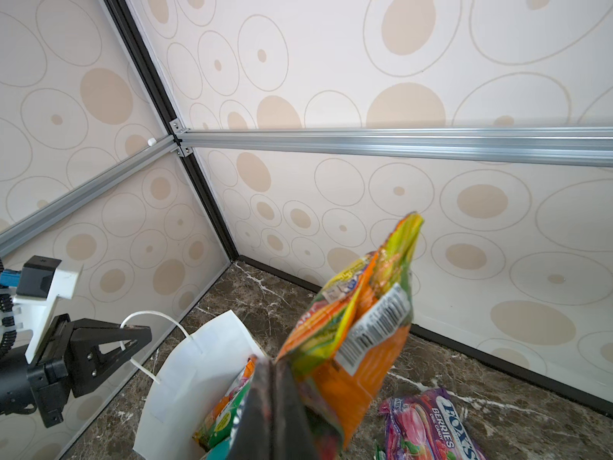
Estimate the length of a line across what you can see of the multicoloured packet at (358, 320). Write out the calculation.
Real span ≈ 7.4 cm
Edges: (317, 391), (420, 216)
Span in pixels = sqrt((420 - 317)^2 + (391 - 216)^2) = 203 px
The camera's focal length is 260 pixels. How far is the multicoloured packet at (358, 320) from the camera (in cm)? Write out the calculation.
Distance = focal length * real span / span in pixels = 260 * 7.4 / 203 = 9.5 cm
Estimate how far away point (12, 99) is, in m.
0.45
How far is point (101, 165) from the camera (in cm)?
58.0
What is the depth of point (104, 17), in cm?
53.4
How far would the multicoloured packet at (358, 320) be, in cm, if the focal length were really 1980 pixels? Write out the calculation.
Distance = focal length * real span / span in pixels = 1980 * 7.4 / 203 = 72.2 cm
